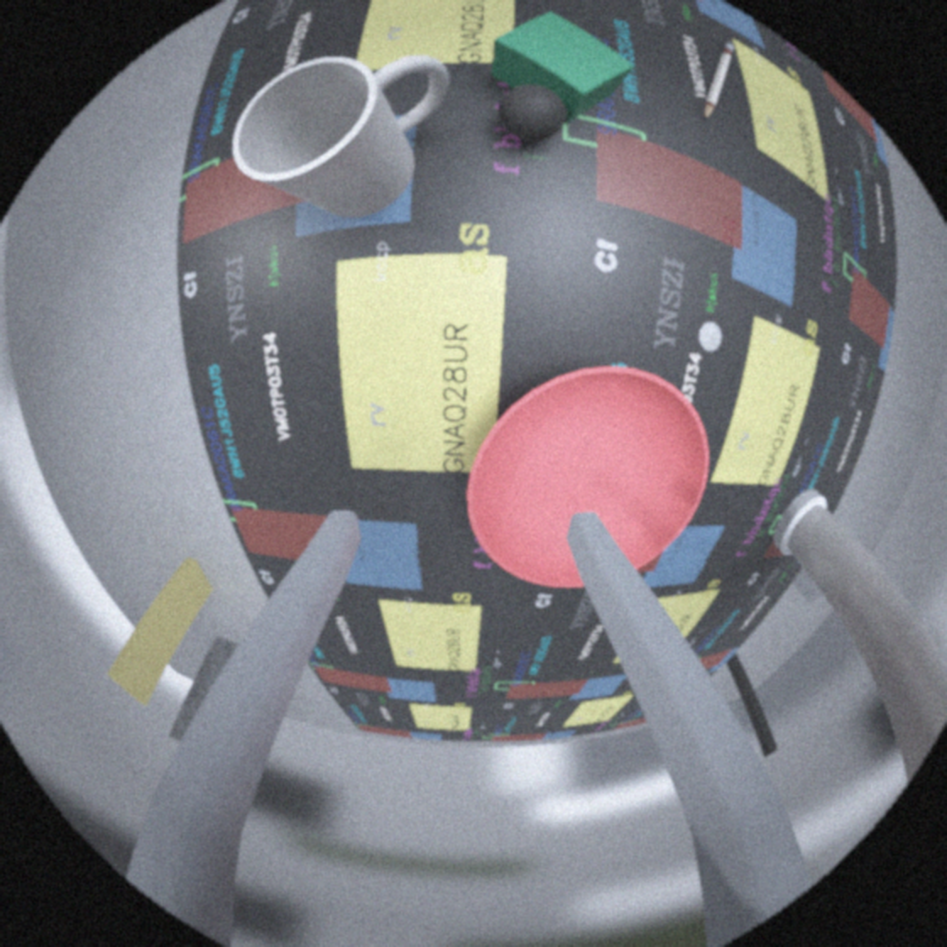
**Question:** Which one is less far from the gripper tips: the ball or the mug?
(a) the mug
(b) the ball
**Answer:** a

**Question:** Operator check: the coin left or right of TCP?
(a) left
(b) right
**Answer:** b

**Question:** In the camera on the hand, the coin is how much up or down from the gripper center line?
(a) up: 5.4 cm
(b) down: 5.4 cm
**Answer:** a

